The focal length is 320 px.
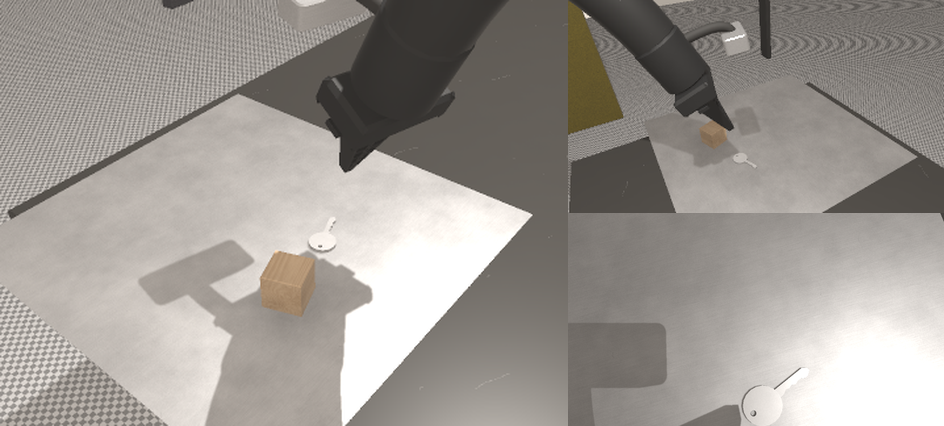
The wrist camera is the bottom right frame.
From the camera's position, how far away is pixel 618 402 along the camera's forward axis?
0.728ft

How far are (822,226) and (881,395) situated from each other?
130 mm

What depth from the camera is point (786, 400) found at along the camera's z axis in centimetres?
21.6

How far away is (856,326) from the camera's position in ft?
0.73

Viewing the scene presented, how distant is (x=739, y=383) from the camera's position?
0.22 meters

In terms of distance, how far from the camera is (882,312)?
225mm

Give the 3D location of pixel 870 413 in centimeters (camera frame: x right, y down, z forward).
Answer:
(7.8, 6.4, 21.1)

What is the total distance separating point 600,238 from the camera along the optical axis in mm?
248

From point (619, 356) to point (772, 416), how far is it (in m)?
0.11

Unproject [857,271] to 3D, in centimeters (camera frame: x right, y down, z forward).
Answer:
(7.4, -3.5, 23.2)

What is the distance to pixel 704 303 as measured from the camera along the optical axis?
0.765 feet

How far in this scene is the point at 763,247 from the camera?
0.24 metres

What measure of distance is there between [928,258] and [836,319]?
0.08m

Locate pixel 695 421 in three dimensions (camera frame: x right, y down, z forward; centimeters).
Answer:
(-4.1, 6.9, 21.6)

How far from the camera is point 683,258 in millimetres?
241

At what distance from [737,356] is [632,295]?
0.09 m
